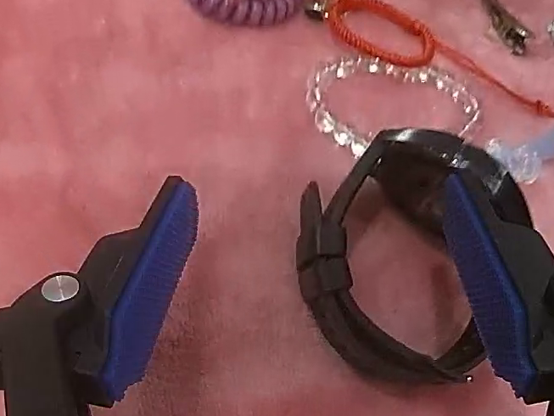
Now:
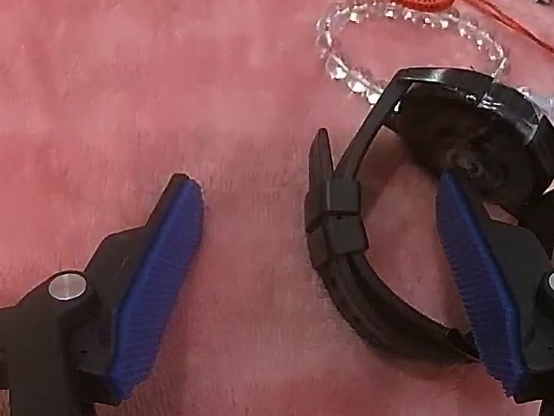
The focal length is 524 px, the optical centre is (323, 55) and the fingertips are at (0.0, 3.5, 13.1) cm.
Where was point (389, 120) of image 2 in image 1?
[372, 172]
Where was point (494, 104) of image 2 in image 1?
[463, 163]
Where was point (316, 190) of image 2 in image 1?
[307, 235]
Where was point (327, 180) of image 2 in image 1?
[317, 225]
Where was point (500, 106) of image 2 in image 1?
[468, 164]
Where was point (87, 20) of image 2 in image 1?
[98, 70]
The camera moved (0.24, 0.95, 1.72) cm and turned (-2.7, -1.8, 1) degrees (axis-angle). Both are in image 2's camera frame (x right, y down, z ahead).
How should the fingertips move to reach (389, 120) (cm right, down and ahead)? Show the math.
In image 1: (372, 172)
Lens distortion: small
Without the rotation = (372, 172) rotated by (2.7, 1.8, -1) degrees = (390, 146)
Disparity in y = 146 - 120 = 26 px
Pixels from centre = 146 - 55 = 91 px
Depth = (focal length · move down - pixels from centre · move ahead) / disparity = (524 · 0.95 - 91 · 1.72) / 26 = (497.8 - 156.52) / 26 = 341.28 / 26 = 13.1 cm
Right of the camera = (x - centre x) · depth / focal length = (389 - 323) · 13.1 / 524 = 1.7 cm
Down from the camera = (y - centre y) · depth / focal length = (120 - 55) · 13.1 / 524 = 1.6 cm
Offset = (right, down, depth) - fingertips = (1.7, 1.6, 13.1) - (0.0, 3.5, 13.1) = (1.7, -1.9, 0.0) cm
Between the fingers? maybe
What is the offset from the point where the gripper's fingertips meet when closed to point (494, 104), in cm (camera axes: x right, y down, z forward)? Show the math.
In image 1: (463, 163)
Lens distortion: too large to triangulate
Depth ≈ 11.5 cm
Right of the camera = (x - centre x) · depth / focal length = (494 - 323) · 11.5 / 524 = 3.8 cm
Down from the camera = (y - centre y) · depth / focal length = (104 - 55) · 11.5 / 524 = 1.1 cm
Offset = (right, down, depth) - fingertips = (3.8, 1.1, 11.5) - (0.0, 3.5, 13.1) = (3.8, -2.4, -1.6) cm
Between the fingers? no
